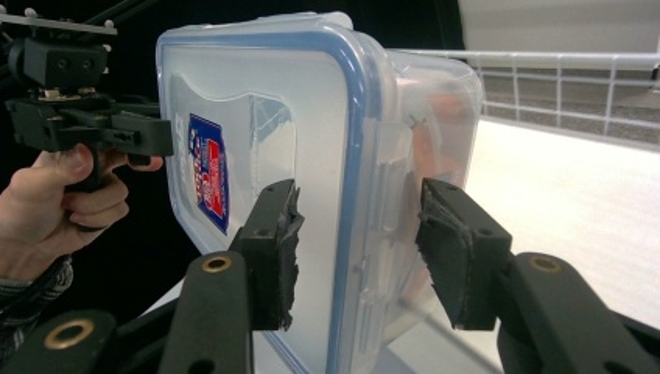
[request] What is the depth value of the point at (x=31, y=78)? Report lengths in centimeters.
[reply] Maybe 23.4 cm.
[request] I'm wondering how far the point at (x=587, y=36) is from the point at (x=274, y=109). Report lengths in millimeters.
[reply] About 1680 mm, straight-line.
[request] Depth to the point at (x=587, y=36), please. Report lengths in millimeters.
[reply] The point at (x=587, y=36) sits about 1317 mm away.
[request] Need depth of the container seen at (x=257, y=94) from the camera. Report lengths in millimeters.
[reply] Roughly 136 mm from the viewpoint.
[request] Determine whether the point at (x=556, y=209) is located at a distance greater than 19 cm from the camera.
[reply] yes
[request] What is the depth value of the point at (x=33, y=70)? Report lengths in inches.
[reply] The camera is 9.0 in from the point at (x=33, y=70).
